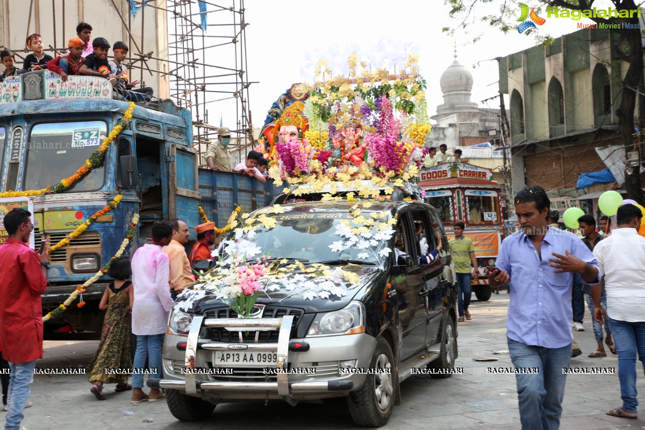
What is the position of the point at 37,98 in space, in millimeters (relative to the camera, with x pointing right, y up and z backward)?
(-3709, 1517, -9117)

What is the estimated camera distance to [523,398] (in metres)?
4.38

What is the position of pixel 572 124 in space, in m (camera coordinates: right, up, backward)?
(9.47, 3.41, -26.53)

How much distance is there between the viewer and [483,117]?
51312 mm

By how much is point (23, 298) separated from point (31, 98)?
14.2 feet

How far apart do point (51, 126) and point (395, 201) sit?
4.64 m

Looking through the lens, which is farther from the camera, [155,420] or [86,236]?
[86,236]

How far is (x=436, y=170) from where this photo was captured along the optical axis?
64.8 ft

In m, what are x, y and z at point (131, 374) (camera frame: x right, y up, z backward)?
(-2.19, -1.84, -8.05)

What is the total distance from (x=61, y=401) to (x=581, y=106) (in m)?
23.2

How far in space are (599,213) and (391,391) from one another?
18.7 metres

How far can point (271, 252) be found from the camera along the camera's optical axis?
6.78m

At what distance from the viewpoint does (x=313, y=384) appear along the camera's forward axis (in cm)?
533

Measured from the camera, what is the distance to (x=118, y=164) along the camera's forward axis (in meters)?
8.91

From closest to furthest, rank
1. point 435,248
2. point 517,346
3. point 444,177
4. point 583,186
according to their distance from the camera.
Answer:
point 517,346, point 435,248, point 444,177, point 583,186

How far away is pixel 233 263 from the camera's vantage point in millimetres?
6121

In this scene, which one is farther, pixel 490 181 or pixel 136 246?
pixel 490 181

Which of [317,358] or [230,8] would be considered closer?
[317,358]

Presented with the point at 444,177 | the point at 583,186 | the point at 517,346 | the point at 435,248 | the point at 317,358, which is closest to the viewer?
the point at 517,346

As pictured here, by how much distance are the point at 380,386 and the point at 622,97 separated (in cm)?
1324

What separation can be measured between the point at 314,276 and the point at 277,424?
1.32 m

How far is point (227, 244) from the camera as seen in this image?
23.3 ft

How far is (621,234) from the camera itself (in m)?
6.13
